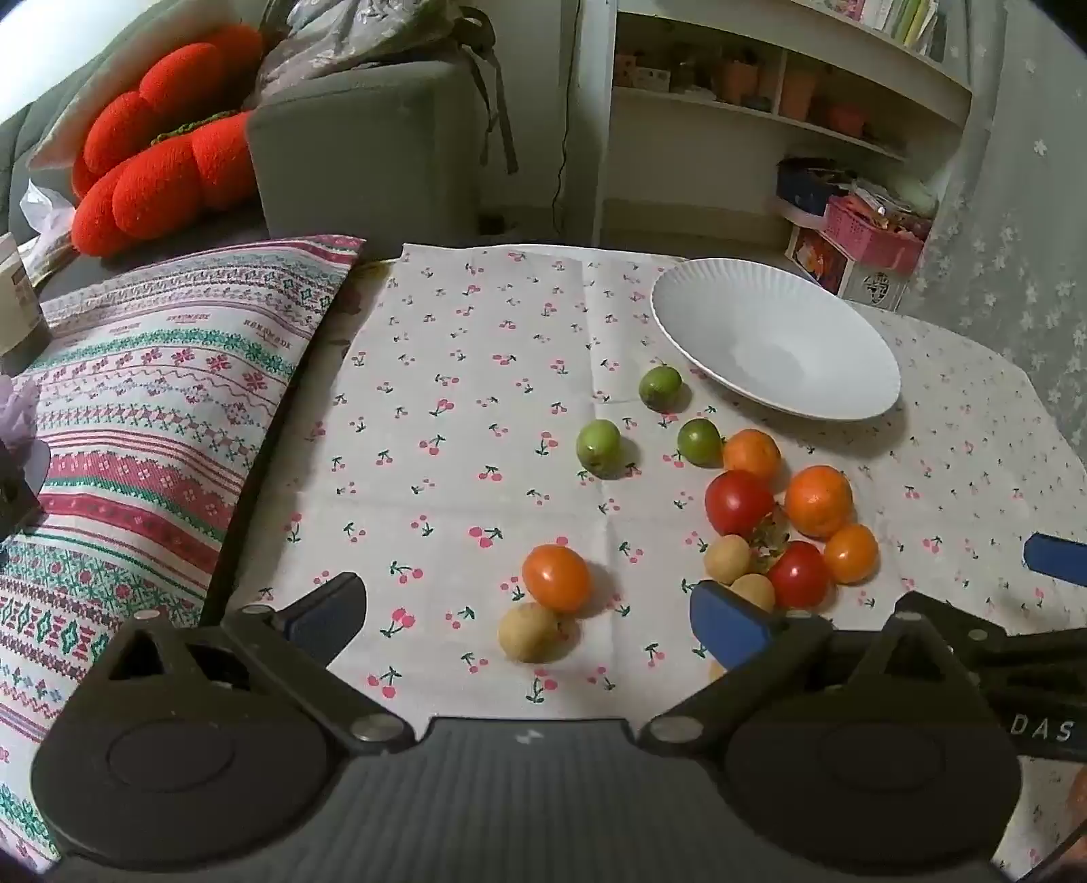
If a printed copy of the photo were rotated by 180 degrees once, where would the red tomato @ (738,501) be, left or right?
Left.
When the red tomato @ (738,501) is dragged toward the photo's centre, which side of it leads, right or left?
Left.
Which side of the striped cushion @ (168,366) would you tap to send it away from the middle of the picture, left or right?
Right.
